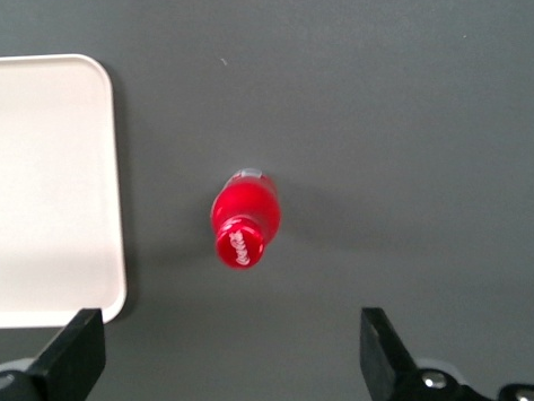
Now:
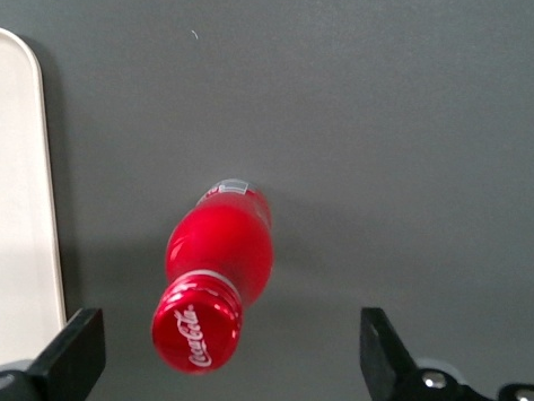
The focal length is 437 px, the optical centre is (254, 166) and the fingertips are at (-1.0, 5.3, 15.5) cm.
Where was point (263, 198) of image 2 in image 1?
[273, 182]
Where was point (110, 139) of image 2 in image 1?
[160, 138]
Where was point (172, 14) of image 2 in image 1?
[207, 46]
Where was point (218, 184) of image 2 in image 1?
[239, 171]
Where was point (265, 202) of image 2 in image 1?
[275, 186]
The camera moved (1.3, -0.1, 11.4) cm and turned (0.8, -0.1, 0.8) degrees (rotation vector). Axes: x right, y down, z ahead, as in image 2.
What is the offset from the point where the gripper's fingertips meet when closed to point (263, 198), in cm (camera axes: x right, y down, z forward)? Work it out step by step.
Same point in image 1: (273, 182)
Lens distortion: small, but the parallax is too slight for a reliable depth
Depth ~ 30.6 cm
Right of the camera = (x - centre x) * depth / focal length = (263 - 254) * 30.6 / 437 = 0.6 cm
Down from the camera = (y - centre y) * depth / focal length = (198 - 166) * 30.6 / 437 = 2.2 cm
From the fingertips = (right, down, depth) - fingertips = (0.6, 2.2, 30.6) - (-1.0, 5.3, 15.5) = (1.6, -3.1, 15.1) cm
Would closing now pinch that exact spot? no
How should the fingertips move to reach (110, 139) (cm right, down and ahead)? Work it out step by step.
Same point in image 1: (160, 138)
Lens distortion: small
Without the rotation = (160, 138) rotated by (-0.8, 0.1, -0.8) degrees = (161, 145)
Shift in x = 161 - 110 = 51 px
Pixels from centre = 161 - 254 = -93 px
Depth = (focal length * move right - pixels from centre * move ahead) / shift = (437 * 1.3 - (-93) * 11.4) / 51 = (568.1 - (-1060.2)) / 51 = 1628.3 / 51 = 31.9 cm
Right of the camera ~ -10.7 cm
Down from the camera ~ -2.0 cm
From the fingertips = (right, down, depth) - fingertips = (-10.7, -2.0, 31.9) - (-1.0, 5.3, 15.5) = (-9.7, -7.3, 16.4) cm
Would closing now pinch that exact spot? no
